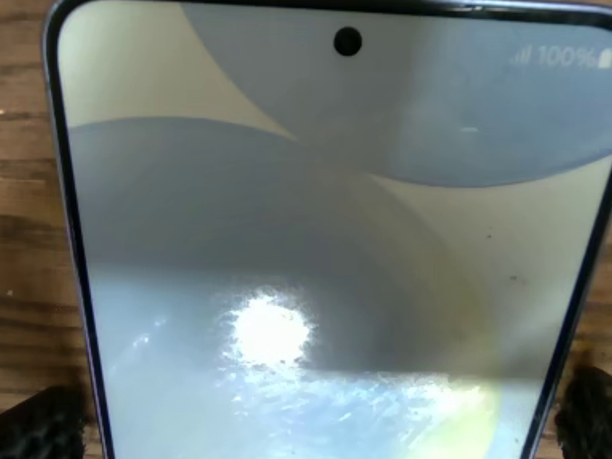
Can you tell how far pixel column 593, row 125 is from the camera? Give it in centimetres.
7.1 cm.
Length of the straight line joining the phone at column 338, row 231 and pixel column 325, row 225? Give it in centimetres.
0.2 cm.
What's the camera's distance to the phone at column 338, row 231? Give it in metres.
0.076 m.
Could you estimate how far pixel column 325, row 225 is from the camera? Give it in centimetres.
7.6 cm.
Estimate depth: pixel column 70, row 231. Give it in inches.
3.1 in.
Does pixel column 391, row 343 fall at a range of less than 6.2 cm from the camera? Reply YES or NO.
NO.
